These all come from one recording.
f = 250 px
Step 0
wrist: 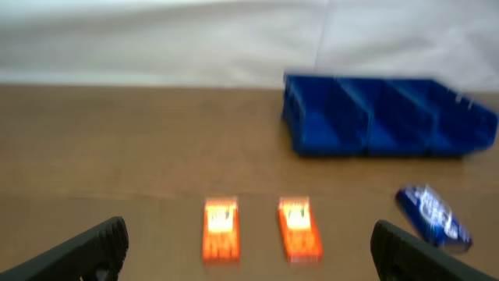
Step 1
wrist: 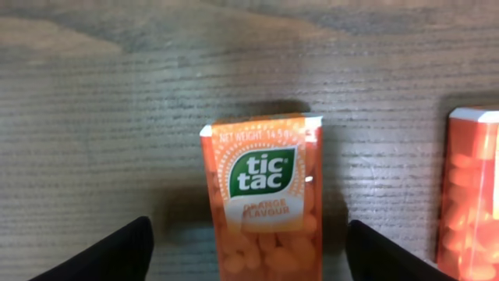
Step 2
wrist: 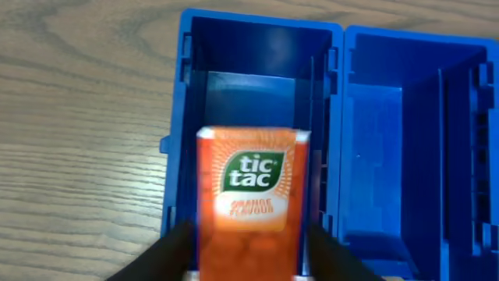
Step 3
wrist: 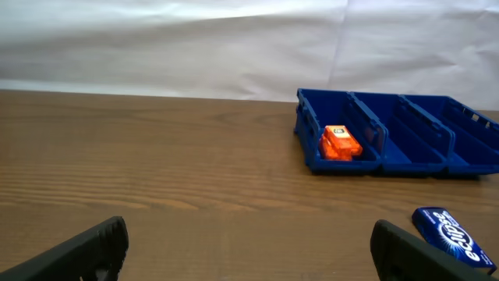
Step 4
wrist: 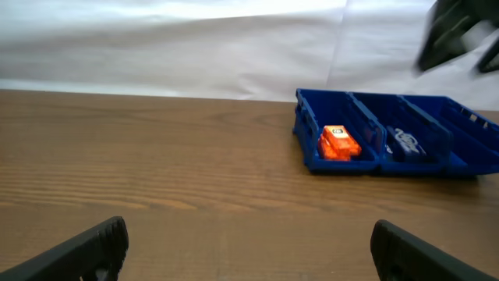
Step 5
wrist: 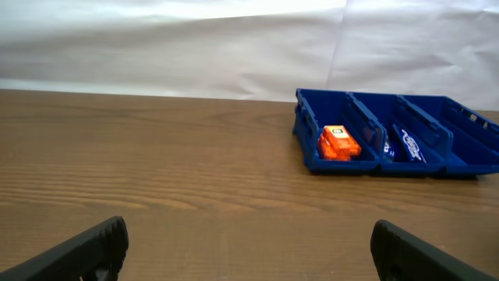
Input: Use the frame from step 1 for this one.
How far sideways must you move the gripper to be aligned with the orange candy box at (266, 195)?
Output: Right 0.3 inches
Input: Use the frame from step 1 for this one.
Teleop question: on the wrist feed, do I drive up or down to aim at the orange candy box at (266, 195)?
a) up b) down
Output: a
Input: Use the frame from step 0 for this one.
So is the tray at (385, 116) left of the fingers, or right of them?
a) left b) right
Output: b
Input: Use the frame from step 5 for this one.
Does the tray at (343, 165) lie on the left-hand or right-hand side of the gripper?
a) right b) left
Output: a
